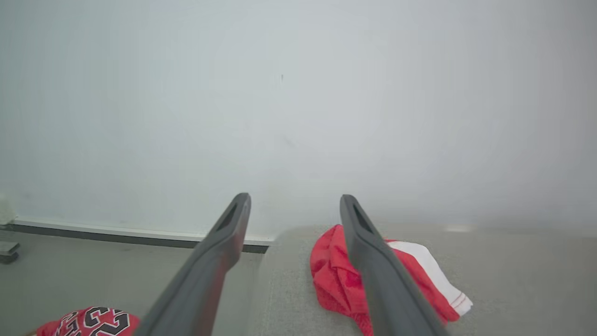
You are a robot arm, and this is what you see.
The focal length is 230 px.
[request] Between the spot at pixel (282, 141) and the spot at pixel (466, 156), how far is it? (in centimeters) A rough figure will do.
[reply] 49 centimeters
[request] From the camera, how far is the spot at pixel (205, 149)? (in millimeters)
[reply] 624 millimeters
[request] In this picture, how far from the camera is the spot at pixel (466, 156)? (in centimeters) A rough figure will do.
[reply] 60 centimeters
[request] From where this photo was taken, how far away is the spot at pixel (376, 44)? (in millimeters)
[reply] 479 millimeters
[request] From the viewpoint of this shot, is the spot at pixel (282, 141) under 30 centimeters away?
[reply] No
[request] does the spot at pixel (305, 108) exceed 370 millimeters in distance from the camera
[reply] Yes
